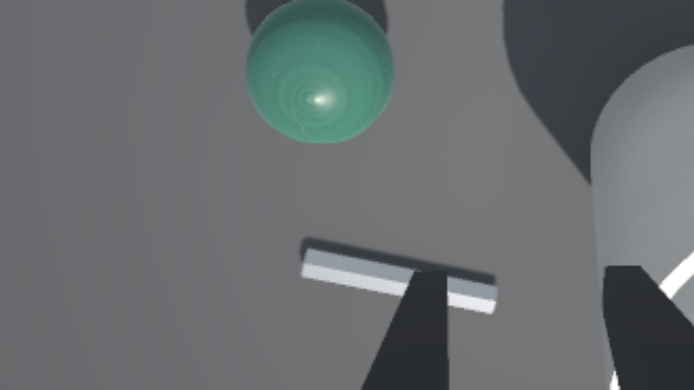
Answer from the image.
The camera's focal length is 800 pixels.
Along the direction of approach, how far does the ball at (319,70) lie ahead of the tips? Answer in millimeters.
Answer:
67 mm.
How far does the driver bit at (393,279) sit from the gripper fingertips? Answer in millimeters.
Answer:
117 mm.
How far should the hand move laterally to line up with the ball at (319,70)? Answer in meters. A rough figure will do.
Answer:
0.04 m to the left.
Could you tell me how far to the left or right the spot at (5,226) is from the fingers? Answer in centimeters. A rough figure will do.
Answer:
13 cm to the left.
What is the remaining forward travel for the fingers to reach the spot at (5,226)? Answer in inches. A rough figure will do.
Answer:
4 in.
